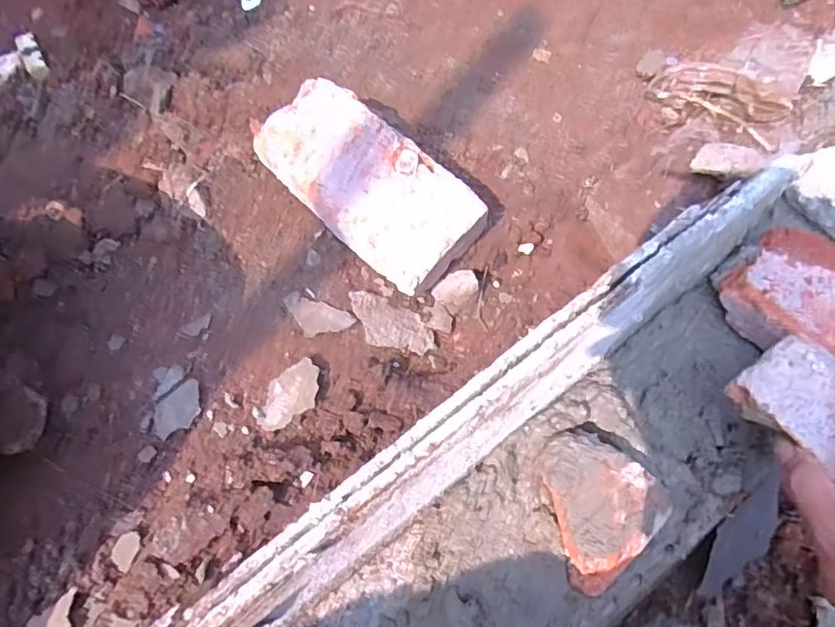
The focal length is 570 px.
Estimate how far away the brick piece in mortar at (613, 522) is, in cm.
38.3
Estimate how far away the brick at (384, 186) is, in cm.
43.2
